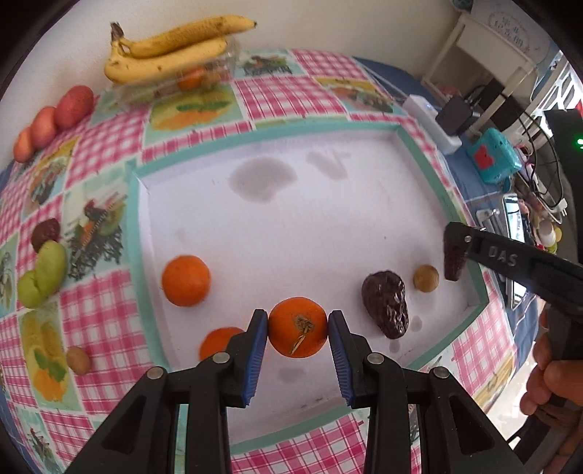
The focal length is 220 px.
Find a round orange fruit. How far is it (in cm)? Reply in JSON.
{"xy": [297, 326], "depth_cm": 11.3}
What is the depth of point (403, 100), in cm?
30.1
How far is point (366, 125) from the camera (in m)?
0.21
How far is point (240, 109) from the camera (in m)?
0.21
